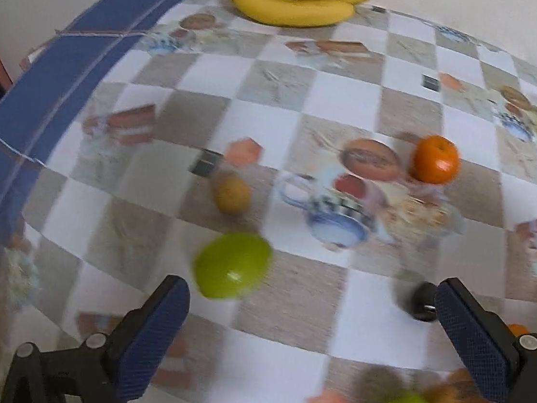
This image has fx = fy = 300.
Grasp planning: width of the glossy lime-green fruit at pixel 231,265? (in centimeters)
About 3.6 cm, judging by the image.
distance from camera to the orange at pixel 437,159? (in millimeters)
Depth: 211 mm.
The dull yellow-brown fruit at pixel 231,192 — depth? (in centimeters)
19.7 cm.
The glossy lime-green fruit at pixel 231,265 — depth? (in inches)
Depth: 6.4 in.
